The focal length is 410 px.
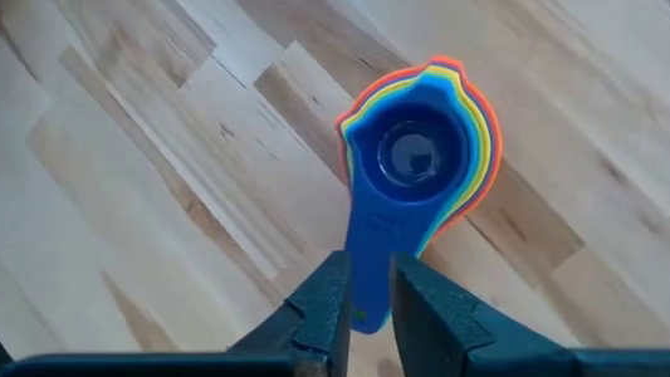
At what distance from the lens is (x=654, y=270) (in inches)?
9.58

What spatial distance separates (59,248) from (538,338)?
376 mm

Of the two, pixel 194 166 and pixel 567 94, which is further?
pixel 194 166

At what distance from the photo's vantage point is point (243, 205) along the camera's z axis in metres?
0.298

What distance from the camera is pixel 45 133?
334 mm

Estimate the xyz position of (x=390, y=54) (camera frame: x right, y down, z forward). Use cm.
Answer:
(3.7, -9.0, 27.5)

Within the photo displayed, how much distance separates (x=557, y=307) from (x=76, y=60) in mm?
399

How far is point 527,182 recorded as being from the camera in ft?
0.846

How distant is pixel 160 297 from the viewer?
1.030 feet

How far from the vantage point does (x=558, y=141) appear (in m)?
0.254

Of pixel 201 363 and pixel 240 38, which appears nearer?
pixel 201 363

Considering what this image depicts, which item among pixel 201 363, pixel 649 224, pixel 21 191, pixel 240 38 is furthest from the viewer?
pixel 21 191

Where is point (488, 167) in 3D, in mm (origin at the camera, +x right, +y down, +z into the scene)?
(77, -10, 205)

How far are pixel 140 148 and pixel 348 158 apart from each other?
187 millimetres

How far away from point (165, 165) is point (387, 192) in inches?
7.44

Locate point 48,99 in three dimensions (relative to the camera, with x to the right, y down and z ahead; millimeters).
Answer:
(-236, -73, 333)

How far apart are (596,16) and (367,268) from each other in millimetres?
207

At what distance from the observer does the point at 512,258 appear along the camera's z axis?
260mm

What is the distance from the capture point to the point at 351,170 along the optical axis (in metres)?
0.215

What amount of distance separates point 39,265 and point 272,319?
1.189 feet

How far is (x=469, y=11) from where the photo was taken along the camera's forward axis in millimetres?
264

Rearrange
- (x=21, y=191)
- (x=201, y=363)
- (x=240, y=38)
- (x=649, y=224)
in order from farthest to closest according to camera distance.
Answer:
(x=21, y=191), (x=240, y=38), (x=649, y=224), (x=201, y=363)

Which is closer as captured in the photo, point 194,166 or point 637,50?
point 637,50
